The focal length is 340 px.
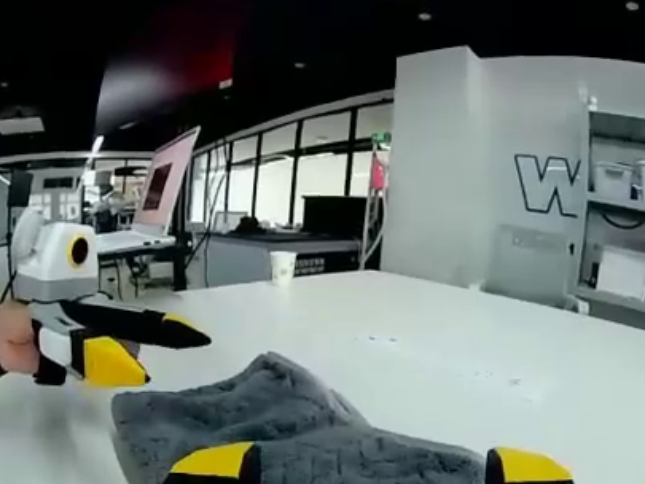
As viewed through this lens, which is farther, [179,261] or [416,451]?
[179,261]

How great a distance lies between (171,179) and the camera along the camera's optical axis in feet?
2.36

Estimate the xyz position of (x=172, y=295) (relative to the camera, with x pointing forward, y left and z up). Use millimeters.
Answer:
(719, 349, -111)

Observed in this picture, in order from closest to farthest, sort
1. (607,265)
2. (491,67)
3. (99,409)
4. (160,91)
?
(99,409) < (160,91) < (607,265) < (491,67)

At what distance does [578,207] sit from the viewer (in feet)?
6.63

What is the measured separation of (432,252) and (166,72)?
2404 millimetres

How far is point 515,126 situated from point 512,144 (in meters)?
0.16

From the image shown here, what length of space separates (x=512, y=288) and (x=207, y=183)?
5658 mm

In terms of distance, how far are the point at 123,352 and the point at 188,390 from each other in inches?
4.24

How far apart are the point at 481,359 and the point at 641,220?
242.1cm

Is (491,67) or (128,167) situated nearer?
(491,67)

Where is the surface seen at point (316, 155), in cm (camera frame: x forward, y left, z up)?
(459.8, 10.6, 121.6)

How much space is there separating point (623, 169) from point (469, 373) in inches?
81.46

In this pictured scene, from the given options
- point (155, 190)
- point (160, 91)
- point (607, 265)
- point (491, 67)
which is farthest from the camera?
point (491, 67)

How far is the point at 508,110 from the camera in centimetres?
238.0

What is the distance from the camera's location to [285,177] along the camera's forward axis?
16.614ft

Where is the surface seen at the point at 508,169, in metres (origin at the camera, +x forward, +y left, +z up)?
(2.414, -1.487, 0.649)

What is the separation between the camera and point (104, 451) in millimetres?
196

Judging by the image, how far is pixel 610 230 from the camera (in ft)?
5.99

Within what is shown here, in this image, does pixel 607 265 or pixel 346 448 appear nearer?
pixel 346 448

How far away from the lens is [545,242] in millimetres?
1665

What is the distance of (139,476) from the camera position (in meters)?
0.18

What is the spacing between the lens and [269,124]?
537.0 cm
